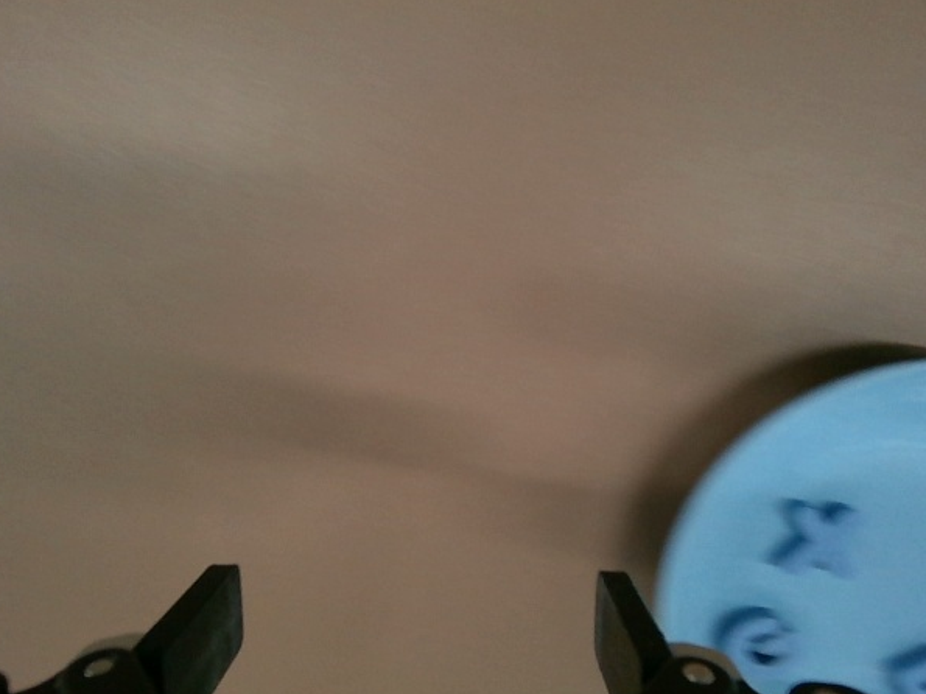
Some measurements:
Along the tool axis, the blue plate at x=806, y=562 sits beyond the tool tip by 8.5 cm.
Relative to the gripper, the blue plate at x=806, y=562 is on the right.
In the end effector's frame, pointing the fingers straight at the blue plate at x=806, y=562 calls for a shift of 15.7 cm to the right and 2.6 cm down.
